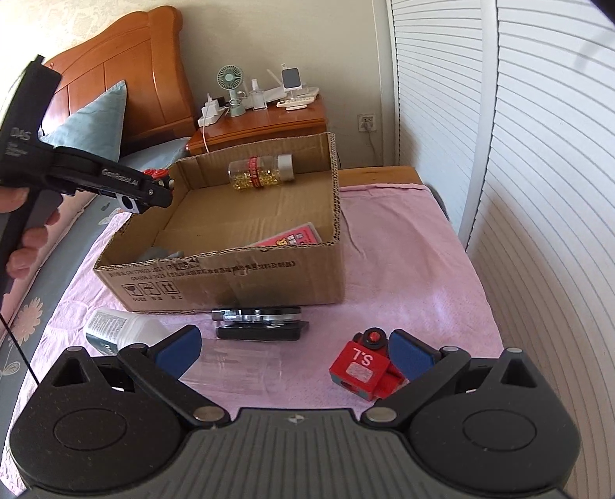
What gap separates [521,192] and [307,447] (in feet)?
1.695

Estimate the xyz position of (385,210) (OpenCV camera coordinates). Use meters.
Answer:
(0.101, -0.051, 0.366)

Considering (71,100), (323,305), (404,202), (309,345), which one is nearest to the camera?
(309,345)

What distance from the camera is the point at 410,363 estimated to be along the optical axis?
10.7 cm

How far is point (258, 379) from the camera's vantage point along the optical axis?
0.227 m

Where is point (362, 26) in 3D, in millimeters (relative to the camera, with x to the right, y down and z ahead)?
(243, -944, 951)

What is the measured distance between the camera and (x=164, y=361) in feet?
0.304

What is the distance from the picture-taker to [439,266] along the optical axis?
0.279 meters

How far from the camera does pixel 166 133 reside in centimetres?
103.1

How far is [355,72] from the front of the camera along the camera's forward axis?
3.608ft

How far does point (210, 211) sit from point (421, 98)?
0.841 meters

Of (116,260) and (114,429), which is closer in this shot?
(114,429)

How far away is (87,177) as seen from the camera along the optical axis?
14.9cm

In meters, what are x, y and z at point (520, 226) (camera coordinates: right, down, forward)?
(0.369, -0.044, 0.406)

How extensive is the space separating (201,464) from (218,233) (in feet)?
1.107

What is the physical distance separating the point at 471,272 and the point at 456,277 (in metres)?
0.027

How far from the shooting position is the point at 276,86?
3.660ft

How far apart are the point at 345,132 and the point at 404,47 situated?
1.712ft

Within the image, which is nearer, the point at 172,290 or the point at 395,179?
the point at 172,290

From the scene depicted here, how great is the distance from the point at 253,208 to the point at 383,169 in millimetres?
217

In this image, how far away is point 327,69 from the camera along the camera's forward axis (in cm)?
109.3

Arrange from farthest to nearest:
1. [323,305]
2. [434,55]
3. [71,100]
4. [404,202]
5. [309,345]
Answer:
[71,100] > [434,55] > [404,202] > [323,305] > [309,345]
